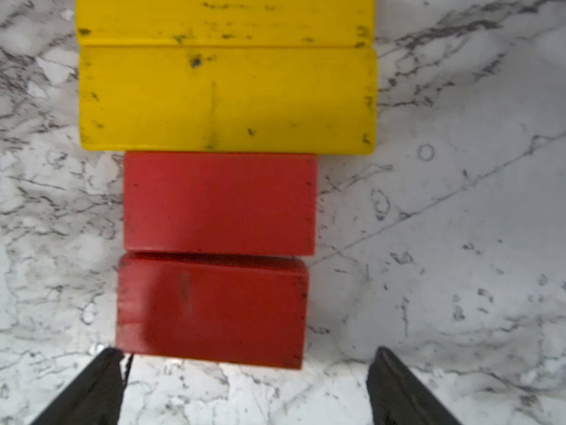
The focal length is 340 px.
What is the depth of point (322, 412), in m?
0.124
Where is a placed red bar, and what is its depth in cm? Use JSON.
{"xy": [201, 307], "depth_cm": 10.1}
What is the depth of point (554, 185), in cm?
11.6
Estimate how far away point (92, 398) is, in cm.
7.8
